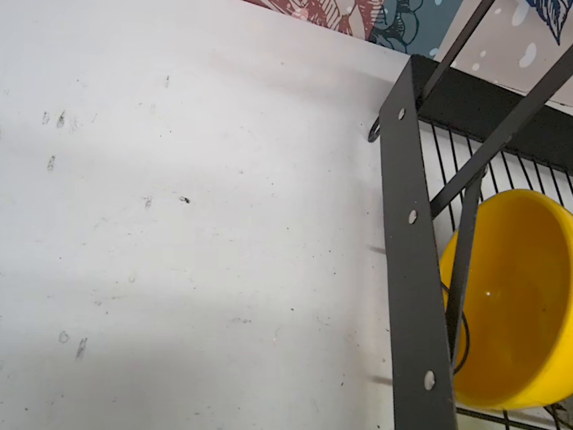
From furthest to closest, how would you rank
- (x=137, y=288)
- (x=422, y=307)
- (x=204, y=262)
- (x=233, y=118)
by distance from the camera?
(x=233, y=118) → (x=204, y=262) → (x=137, y=288) → (x=422, y=307)

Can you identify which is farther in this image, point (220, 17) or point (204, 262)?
point (220, 17)

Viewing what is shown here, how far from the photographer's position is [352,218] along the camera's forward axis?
0.34 m

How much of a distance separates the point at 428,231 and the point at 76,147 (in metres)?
0.23

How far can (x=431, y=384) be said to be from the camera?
0.668 feet

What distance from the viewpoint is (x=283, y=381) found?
0.811ft

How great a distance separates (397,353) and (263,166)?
0.16 m

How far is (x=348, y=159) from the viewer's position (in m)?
0.38

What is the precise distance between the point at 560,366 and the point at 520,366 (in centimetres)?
5.0

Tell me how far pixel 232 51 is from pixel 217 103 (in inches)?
2.83

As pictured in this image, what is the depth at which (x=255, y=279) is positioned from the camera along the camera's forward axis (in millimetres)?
279

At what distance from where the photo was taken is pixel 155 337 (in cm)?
23.8

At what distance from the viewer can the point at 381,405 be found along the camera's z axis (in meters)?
0.26

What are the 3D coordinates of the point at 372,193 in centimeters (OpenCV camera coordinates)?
(6.8, -1.5, 36.2)

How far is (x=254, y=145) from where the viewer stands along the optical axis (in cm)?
35.0

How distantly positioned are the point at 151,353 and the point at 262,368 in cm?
6.0

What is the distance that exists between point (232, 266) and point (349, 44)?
30.4 cm

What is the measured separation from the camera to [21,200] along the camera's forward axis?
0.851ft

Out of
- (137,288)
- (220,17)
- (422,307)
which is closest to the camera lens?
(422,307)

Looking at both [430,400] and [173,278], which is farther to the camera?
[173,278]

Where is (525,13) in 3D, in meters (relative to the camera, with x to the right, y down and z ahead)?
(0.275, -0.216, 0.535)

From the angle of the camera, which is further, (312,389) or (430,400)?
(312,389)

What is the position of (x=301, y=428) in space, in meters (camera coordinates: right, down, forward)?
(0.008, 0.106, 0.235)
